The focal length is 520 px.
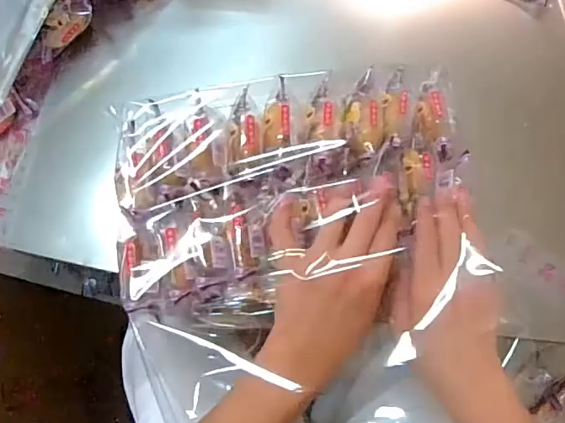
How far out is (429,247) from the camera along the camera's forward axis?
1.312ft

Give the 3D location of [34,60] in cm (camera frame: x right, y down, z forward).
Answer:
(-31.2, -18.0, 56.4)

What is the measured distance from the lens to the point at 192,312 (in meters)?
0.49

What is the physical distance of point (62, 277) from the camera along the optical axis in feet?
3.78

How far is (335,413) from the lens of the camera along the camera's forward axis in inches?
24.33

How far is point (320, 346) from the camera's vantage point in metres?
0.40

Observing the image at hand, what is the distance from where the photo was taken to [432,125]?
47.0 cm

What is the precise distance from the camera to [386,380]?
56.4cm

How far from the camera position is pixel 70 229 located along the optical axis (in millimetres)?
558

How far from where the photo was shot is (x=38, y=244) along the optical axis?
535mm

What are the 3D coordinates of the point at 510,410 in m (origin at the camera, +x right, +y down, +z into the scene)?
(0.176, 0.161, 0.363)
